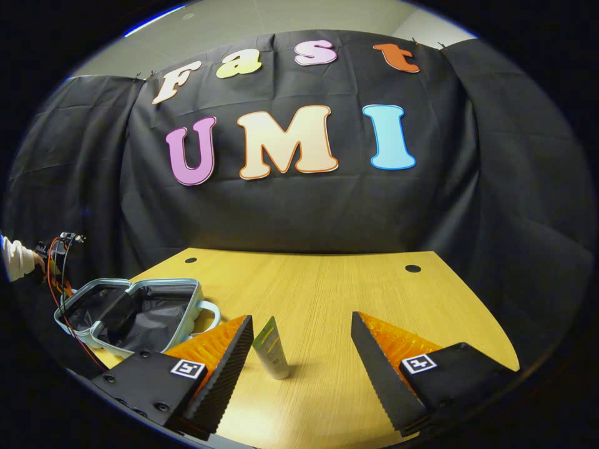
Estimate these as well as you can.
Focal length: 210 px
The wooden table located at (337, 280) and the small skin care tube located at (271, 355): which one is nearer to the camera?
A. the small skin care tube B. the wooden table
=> A.
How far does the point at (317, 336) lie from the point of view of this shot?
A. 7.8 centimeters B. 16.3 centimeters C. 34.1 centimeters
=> C.
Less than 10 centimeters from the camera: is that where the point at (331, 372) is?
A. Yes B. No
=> B.
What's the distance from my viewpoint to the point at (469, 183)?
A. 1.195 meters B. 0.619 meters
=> B.
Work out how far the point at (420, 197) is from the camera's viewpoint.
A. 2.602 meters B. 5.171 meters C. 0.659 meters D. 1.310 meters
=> C.
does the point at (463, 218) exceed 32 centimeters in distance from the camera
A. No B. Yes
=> B.
